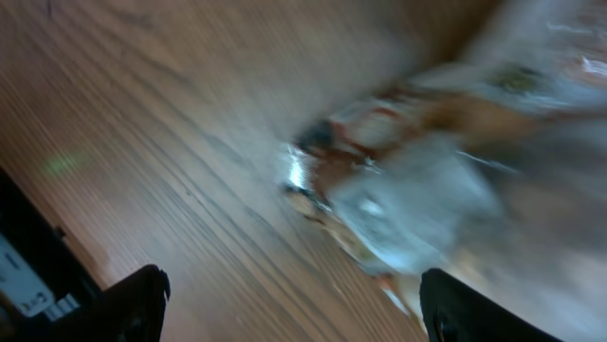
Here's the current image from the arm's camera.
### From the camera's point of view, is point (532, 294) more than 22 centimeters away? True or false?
False

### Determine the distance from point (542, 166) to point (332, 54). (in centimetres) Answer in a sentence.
Measured in 3D, the distance from point (542, 166) to point (332, 54) is 8.6 centimeters.

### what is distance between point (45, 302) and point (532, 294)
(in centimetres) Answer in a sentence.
The real-world distance between point (45, 302) and point (532, 294) is approximately 32.4 centimeters.

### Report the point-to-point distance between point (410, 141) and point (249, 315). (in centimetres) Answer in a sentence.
Measured point to point, point (410, 141) and point (249, 315) are 15.5 centimeters apart.

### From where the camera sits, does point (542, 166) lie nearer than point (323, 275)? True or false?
True

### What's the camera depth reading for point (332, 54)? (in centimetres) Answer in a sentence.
Point (332, 54) has a depth from the camera of 12.0 centimeters.

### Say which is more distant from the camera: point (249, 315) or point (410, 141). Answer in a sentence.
Between point (249, 315) and point (410, 141), the object deeper in the scene is point (249, 315).

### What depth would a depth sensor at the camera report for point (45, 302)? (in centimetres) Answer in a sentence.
Point (45, 302) has a depth from the camera of 24.1 centimeters.

